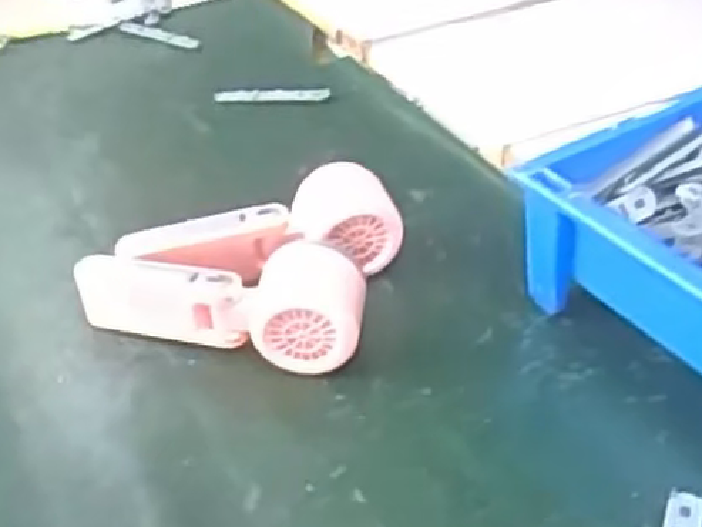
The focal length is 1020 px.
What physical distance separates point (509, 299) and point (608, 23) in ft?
1.41

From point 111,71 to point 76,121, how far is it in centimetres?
14.3

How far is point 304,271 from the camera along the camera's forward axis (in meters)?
0.55

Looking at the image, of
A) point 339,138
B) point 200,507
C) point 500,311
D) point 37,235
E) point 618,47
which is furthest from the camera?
point 618,47

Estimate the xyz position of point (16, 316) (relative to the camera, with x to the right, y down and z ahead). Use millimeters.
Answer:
(-207, 33, 611)

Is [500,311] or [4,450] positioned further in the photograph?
[500,311]

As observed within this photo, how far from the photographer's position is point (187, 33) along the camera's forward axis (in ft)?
3.28

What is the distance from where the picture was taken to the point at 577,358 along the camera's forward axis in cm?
56.7

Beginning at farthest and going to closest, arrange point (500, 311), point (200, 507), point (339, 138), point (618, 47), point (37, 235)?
point (618, 47) → point (339, 138) → point (37, 235) → point (500, 311) → point (200, 507)

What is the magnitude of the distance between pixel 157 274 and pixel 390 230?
0.475 feet

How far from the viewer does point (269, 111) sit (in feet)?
2.78

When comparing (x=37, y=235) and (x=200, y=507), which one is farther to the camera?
(x=37, y=235)

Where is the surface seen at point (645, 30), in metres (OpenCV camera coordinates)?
(0.258, -0.206, 0.955)

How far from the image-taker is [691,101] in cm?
61.6

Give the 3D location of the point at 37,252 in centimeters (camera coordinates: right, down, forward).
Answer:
(-21.1, -0.7, 66.8)

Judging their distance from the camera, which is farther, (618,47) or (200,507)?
(618,47)

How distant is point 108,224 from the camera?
69.2cm

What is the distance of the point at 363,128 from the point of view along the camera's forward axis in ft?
2.63

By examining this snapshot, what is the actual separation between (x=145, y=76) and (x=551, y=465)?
593 millimetres

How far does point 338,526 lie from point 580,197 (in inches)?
8.19

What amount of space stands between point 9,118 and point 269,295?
39.2cm

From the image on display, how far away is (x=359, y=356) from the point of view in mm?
566

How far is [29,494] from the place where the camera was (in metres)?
0.49
